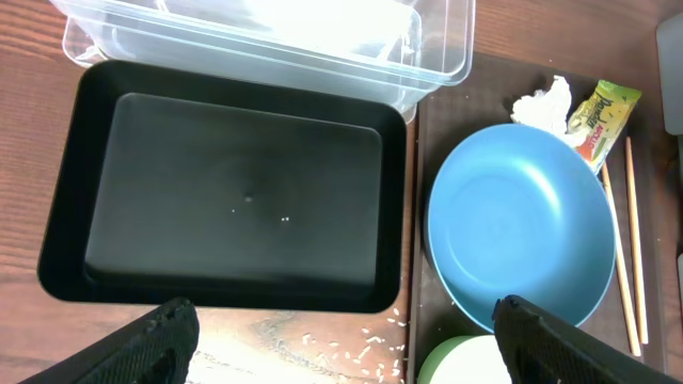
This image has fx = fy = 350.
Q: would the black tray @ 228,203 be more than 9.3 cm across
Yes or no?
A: Yes.
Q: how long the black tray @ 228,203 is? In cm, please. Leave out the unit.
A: 27
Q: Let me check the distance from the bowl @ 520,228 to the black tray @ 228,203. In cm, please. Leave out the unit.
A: 30
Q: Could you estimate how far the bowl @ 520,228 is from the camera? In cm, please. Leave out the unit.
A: 37
